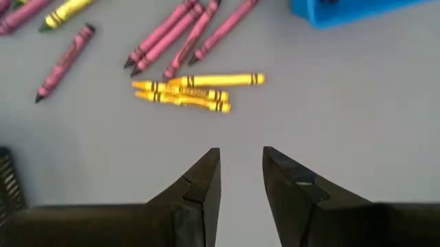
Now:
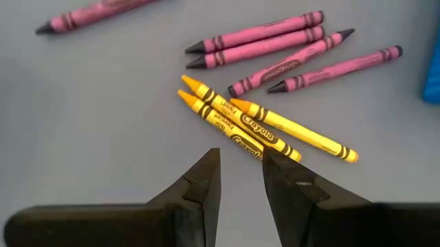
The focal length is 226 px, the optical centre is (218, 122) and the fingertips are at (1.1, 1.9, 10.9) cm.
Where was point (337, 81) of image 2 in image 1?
[229, 34]
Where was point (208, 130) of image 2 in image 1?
[165, 107]
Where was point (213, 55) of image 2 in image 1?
[141, 61]
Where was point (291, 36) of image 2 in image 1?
[182, 21]
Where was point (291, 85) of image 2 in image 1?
[199, 54]
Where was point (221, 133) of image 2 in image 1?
[174, 105]
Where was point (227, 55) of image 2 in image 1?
[149, 56]
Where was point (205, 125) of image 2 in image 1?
[161, 106]
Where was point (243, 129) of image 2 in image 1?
[185, 97]
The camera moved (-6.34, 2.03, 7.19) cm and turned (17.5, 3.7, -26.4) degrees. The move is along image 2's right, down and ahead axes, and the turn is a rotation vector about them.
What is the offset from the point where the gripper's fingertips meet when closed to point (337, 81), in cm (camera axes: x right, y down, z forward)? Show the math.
In image 1: (229, 34)
Lens distortion: small
Corrected for the turn = (229, 34) rotated by (-17.5, -3.7, 26.4) degrees = (235, 115)
Shift in x = 235 - 337 = -102 px
Pixels from centre = 235 - 218 = 17 px
Depth = (focal length × move right - pixels from centre × move ahead) / shift = (226 × (-6.34) - 17 × 7.19) / (-102) = (-1432.84 - 122.23) / (-102) = -1555.07 / (-102) = 15.2 cm
Right of the camera = (x - centre x) × depth / focal length = (337 - 218) × 15.2 / 226 = 8.0 cm
Down from the camera = (y - centre y) × depth / focal length = (81 - 122) × 15.2 / 226 = -2.8 cm
From the fingertips = (right, down, depth) - fingertips = (8.0, -2.8, 15.2) - (1.1, 1.9, 10.9) = (6.9, -4.7, 4.3) cm
Would closing now pinch that exact spot? no
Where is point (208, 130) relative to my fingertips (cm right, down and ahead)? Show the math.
In image 1: (165, 107)
Lens distortion: small
Corrected for the turn = (165, 107) rotated by (-17.5, -3.7, 26.4) degrees = (146, 148)
Shift in x = 146 - 208 = -62 px
Pixels from centre = 146 - 218 = -72 px
Depth = (focal length × move right - pixels from centre × move ahead) / shift = (226 × (-6.34) - (-72) × 7.19) / (-62) = (-1432.84 - (-517.68)) / (-62) = -915.16 / (-62) = 14.8 cm
Right of the camera = (x - centre x) × depth / focal length = (208 - 218) × 14.8 / 226 = -0.7 cm
Down from the camera = (y - centre y) × depth / focal length = (130 - 122) × 14.8 / 226 = 0.5 cm
From the fingertips = (right, down, depth) - fingertips = (-0.7, 0.5, 14.8) - (1.1, 1.9, 10.9) = (-1.8, -1.4, 3.9) cm
Would closing now pinch that exact spot? no
